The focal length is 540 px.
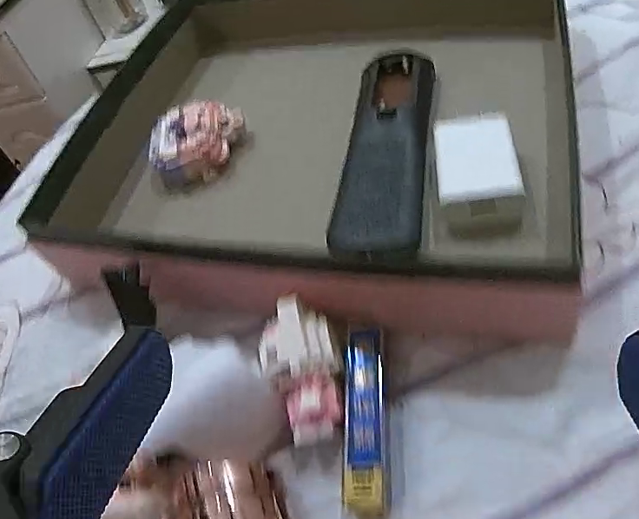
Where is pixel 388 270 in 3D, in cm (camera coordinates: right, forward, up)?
(2.4, 19.1, -0.4)

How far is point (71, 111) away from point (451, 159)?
1092 millimetres

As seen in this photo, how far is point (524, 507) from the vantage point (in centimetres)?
17.4

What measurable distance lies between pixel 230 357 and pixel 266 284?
0.122 ft

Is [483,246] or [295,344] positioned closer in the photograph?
[295,344]

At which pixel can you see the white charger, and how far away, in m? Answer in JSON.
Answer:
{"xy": [477, 160], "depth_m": 0.240}

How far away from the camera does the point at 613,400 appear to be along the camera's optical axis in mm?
183

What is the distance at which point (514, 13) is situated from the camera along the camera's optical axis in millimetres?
310

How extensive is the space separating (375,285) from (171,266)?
3.72 inches

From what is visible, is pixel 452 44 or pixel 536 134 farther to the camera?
pixel 452 44

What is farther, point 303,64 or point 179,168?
point 303,64

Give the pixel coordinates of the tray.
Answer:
[565,145]

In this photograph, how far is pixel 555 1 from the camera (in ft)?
0.903

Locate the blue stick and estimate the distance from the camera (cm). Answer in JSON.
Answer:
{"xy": [364, 425], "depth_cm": 19.7}

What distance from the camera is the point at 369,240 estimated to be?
0.803ft

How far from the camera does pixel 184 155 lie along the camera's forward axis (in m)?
0.308

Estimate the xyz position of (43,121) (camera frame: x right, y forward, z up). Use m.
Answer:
(-0.638, 1.079, 0.288)

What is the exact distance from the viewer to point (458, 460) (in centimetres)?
19.4

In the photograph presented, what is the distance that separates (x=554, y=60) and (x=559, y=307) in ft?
0.599

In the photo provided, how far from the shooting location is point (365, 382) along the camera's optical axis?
0.206 metres
